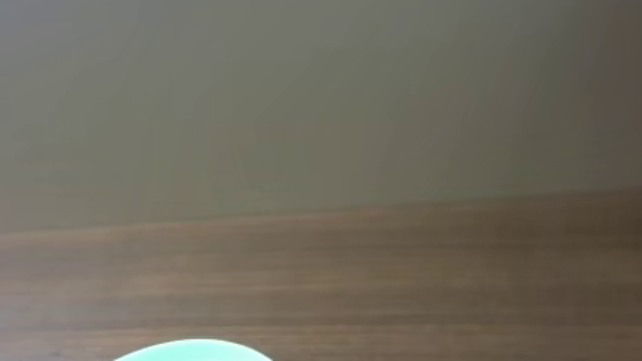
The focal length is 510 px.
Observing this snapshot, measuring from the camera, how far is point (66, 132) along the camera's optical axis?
0.625 meters

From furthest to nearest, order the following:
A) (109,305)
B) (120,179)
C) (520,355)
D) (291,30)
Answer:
(120,179), (291,30), (109,305), (520,355)

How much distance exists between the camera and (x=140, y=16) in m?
0.564

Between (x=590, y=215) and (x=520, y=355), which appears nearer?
(x=520, y=355)

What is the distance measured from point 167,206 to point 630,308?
0.515 meters

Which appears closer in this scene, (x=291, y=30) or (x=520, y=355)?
(x=520, y=355)

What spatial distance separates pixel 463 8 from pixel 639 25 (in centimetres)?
17.8

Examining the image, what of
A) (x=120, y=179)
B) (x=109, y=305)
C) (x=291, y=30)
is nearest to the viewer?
(x=109, y=305)

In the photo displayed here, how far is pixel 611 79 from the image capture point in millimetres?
553

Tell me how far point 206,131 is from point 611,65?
0.452 meters

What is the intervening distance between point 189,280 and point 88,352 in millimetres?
124

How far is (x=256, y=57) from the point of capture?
0.572 m

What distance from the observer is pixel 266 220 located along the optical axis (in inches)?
24.99

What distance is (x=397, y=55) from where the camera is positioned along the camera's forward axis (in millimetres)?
560

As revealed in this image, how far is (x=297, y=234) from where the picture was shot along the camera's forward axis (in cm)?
59.3

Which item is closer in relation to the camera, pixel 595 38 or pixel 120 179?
pixel 595 38

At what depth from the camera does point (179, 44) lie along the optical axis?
1.880ft

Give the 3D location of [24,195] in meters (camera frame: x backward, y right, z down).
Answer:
(-0.665, -0.397, 0.020)

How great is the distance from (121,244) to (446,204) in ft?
1.316

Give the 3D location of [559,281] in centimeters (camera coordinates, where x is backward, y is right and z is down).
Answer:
(-44.9, 20.9, 8.9)

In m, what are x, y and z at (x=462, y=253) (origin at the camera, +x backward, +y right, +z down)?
(-0.510, 0.141, 0.073)

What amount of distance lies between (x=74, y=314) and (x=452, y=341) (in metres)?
0.354

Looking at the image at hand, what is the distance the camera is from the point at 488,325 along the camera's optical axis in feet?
1.319
